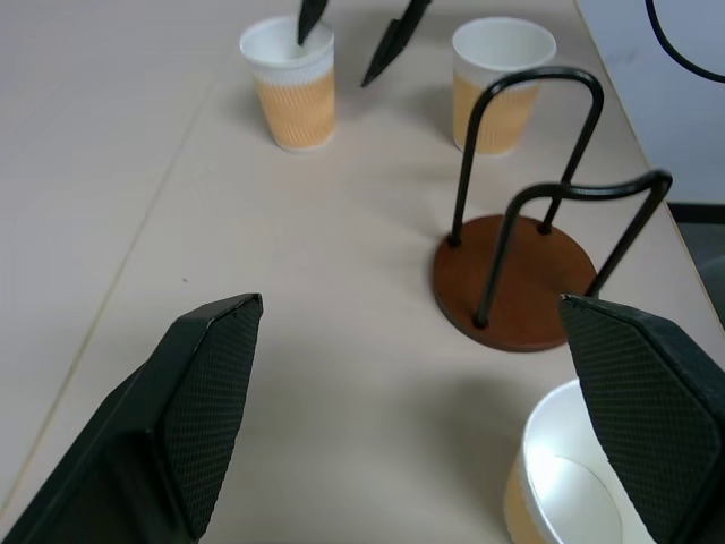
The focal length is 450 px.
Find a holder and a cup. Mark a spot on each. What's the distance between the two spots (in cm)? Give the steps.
Holder: at (547, 265), depth ≈ 29.0 cm
Cup: at (292, 74), depth ≈ 32.0 cm
Gap across the image ≈ 22.1 cm
Depth gap = 32.0 - 29.0 = 3.0 cm
Distance = √(gap across the image² + depth gap²) = √(22.1² + 3.0²) = 22.3 cm
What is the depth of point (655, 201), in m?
0.190
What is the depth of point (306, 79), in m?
0.327
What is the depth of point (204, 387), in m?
0.071
